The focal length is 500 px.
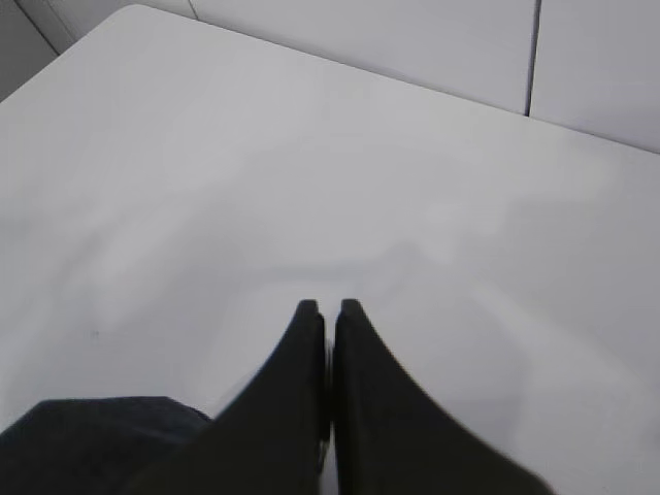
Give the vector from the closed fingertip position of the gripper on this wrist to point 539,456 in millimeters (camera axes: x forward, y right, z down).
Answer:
(126, 102, 85)

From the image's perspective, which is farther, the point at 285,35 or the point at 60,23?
the point at 60,23

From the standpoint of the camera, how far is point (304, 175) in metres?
0.397

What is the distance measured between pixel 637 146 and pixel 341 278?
21.6cm

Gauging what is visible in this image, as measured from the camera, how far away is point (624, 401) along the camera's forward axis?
0.252m

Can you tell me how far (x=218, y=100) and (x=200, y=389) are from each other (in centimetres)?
27.9

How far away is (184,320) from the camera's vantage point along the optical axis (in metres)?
0.345

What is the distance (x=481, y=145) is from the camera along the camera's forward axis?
371mm

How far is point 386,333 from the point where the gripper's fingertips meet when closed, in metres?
0.190

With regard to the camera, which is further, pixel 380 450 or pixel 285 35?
pixel 285 35

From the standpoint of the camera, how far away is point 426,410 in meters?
0.074

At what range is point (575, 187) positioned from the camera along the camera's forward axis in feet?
1.086

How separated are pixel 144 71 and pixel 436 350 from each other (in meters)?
0.432

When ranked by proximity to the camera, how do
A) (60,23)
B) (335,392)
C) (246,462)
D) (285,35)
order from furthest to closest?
(60,23) → (285,35) → (335,392) → (246,462)

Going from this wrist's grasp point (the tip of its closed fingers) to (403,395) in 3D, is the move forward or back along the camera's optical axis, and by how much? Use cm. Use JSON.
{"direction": "back", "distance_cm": 4.3}

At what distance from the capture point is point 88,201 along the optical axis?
0.441 m

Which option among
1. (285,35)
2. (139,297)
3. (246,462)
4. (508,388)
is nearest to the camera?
(246,462)

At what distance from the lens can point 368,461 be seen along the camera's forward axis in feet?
0.200

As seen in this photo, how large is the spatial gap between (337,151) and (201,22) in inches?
10.95

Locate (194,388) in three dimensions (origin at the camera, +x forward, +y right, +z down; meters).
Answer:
(0.313, -0.085, 0.098)

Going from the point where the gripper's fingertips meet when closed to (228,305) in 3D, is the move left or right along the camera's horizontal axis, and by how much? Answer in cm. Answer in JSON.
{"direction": "left", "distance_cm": 6.9}

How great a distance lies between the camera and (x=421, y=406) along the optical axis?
7.6 cm

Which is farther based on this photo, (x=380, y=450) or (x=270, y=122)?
(x=270, y=122)

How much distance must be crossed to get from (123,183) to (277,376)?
40.5 centimetres

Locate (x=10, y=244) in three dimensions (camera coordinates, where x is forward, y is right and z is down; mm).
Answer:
(434, -273, 14)

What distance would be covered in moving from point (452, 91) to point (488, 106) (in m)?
0.035

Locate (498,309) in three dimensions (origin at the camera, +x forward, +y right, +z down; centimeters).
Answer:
(29.5, 9.7, 4.7)
